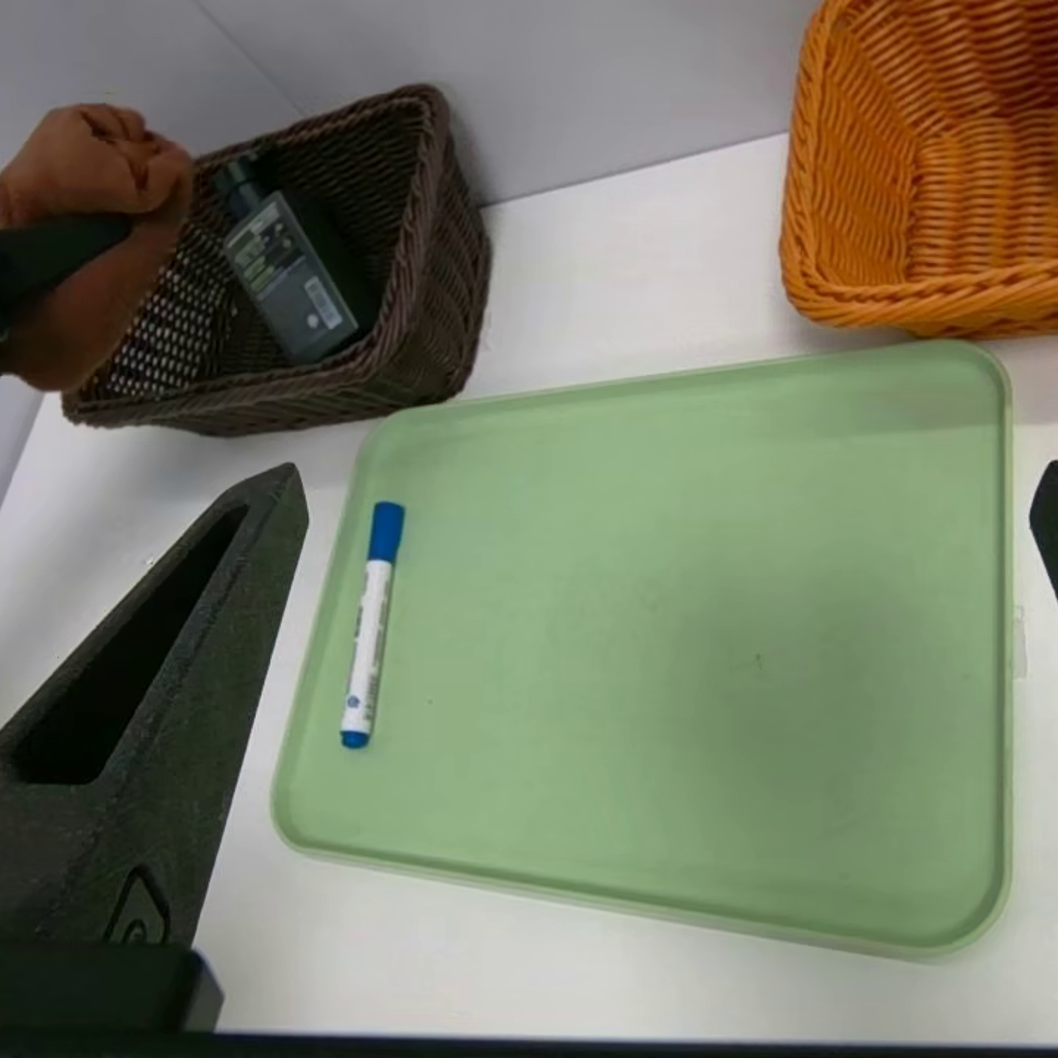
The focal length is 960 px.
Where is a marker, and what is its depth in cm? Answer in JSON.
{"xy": [390, 516], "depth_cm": 56.9}
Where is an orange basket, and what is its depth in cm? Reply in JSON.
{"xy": [938, 244], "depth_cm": 47.1}
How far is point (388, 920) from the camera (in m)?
0.478
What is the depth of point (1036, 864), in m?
0.355
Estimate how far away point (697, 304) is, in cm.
54.0
